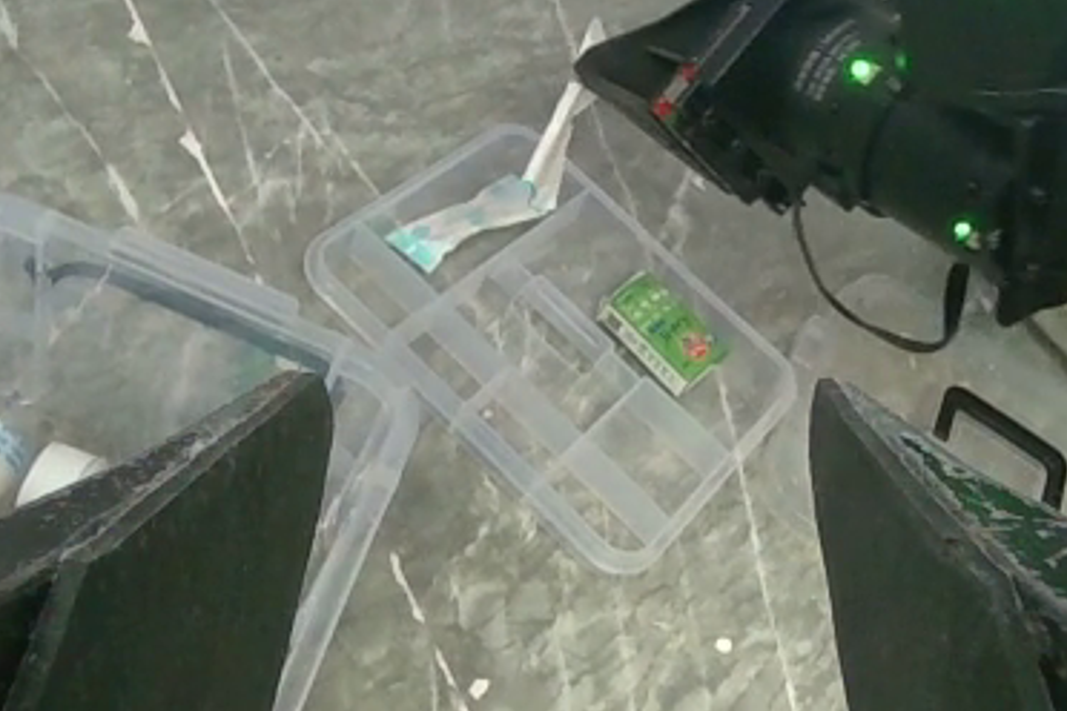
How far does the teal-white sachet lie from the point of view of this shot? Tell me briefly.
Roughly 568 mm.
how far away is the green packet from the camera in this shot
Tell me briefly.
Maybe 572 mm.
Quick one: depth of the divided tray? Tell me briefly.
526 mm or so.
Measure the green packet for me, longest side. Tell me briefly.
Maybe 63 mm.
